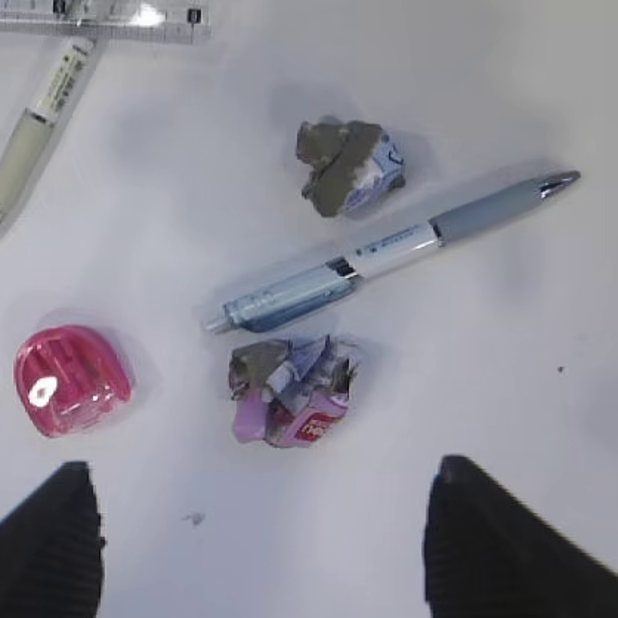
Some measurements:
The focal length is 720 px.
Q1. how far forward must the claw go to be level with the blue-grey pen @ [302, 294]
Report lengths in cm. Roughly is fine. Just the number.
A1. 15

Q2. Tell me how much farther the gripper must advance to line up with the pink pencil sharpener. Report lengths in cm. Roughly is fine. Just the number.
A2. 14

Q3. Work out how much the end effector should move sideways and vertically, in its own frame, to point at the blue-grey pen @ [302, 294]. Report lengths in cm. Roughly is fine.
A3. right by 2; down by 3

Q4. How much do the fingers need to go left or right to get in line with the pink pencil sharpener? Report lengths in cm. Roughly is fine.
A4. left by 7

